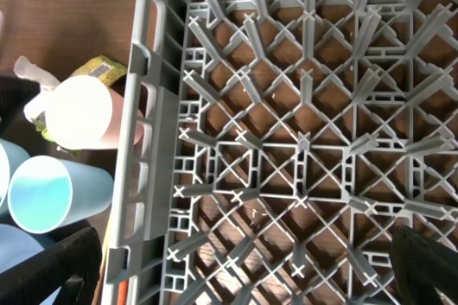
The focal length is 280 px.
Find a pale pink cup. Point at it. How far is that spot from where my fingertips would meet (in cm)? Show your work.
Where the fingertips would meet: pixel (247, 251), depth ~ 9.5 cm
Pale pink cup: pixel (86, 105), depth ~ 28.3 cm
Ahead = object depth - fingertip depth = 28.3 - 9.5 = 18.8 cm
Right of the fingertips ~ -16.3 cm
Down from the fingertips ~ -7.8 cm
Total distance = sqrt(ahead**2 + right**2 + down**2) = sqrt(18.8**2 + (-16.3)**2 + (-7.8)**2) = 26.1 cm
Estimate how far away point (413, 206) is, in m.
0.259
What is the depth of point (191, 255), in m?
0.319
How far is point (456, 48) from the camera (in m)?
0.286
